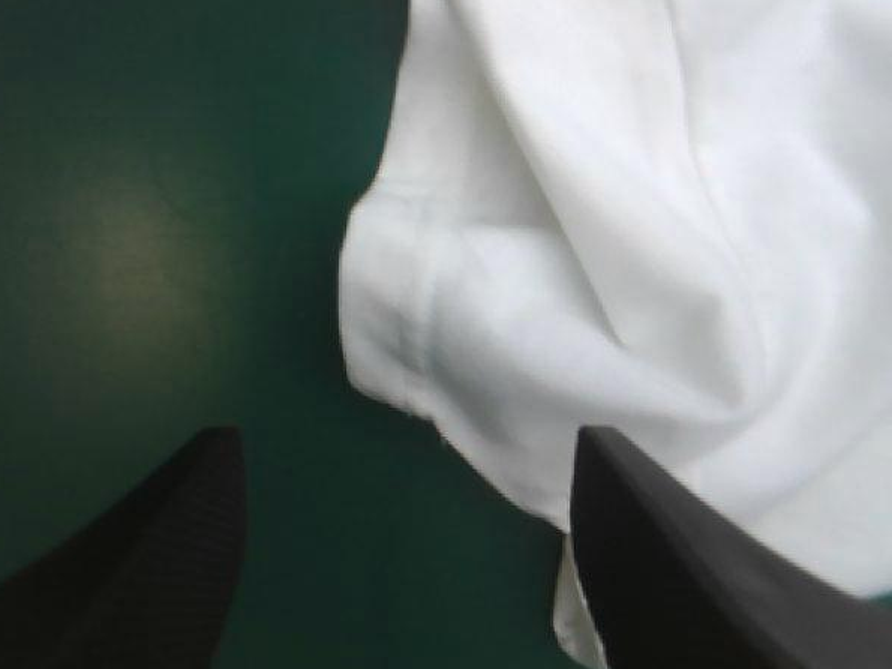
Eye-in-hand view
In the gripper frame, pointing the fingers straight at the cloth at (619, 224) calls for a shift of 0.048 meters right and 0.024 meters up.
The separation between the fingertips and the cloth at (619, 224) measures 0.084 meters.
